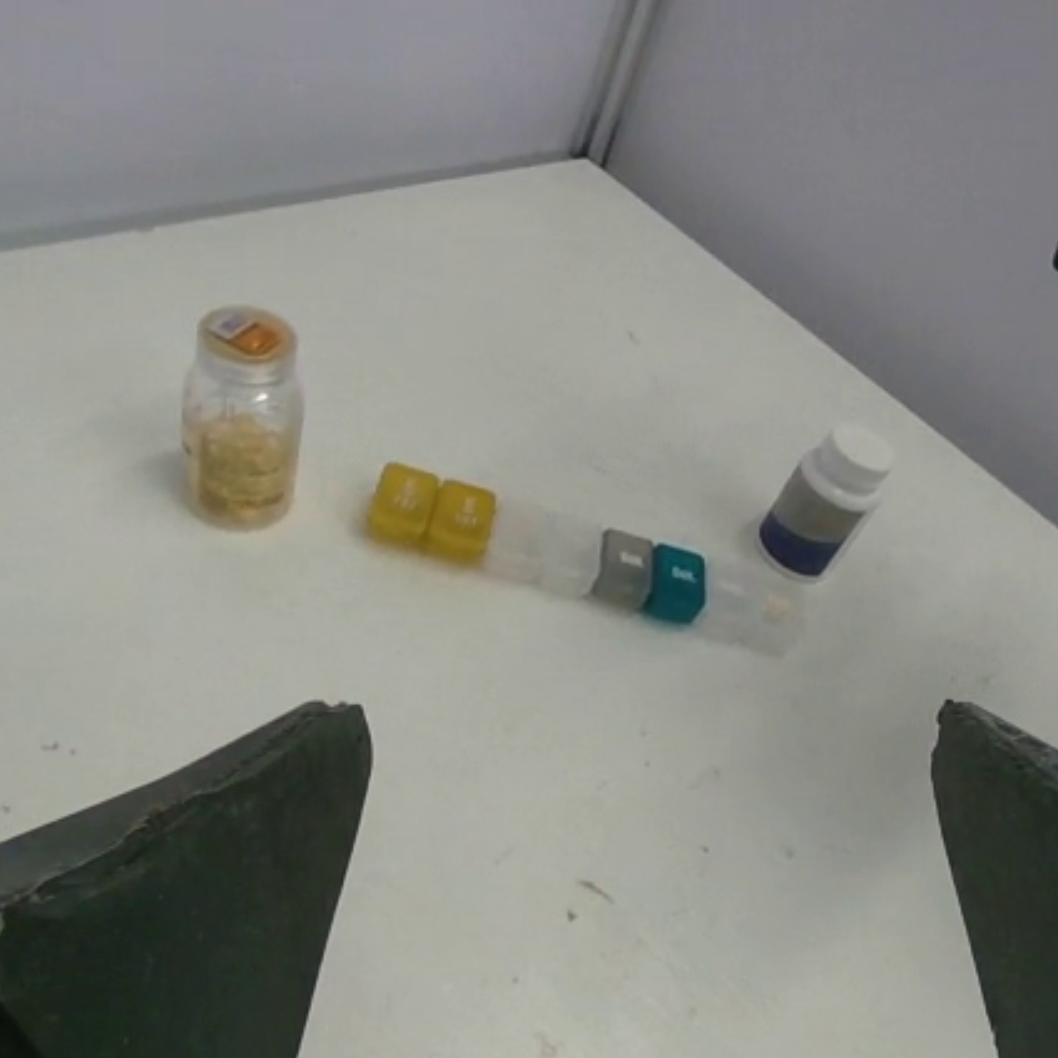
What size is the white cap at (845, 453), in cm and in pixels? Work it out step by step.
True size ≈ 3.9 cm
Edge pixels: (822, 442), (887, 475)
Size in the image = √((887 - 822)² + (475 - 442)²) = 73 px
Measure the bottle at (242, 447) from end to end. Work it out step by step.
True size ≈ 10.0 cm
Edge pixels: (242, 307), (242, 526)
Size in the image = 526 - 307 = 219 px
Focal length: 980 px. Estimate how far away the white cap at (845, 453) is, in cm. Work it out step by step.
Depth = focal length × true size / size in the image = 980 × 3.9 / 73 = 52.4 cm
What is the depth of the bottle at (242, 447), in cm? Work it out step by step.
Depth = focal length × true size / size in the image = 980 × 10.0 / 219 = 44.7 cm
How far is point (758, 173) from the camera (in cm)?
79.7
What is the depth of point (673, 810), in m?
0.442
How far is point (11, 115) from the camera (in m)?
0.505
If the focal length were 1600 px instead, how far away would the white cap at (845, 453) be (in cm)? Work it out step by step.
Depth = focal length × true size / size in the image = 1600 × 3.9 / 73 = 85.5 cm
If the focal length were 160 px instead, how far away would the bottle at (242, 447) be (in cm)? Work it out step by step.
Depth = focal length × true size / size in the image = 160 × 10.0 / 219 = 7.3 cm
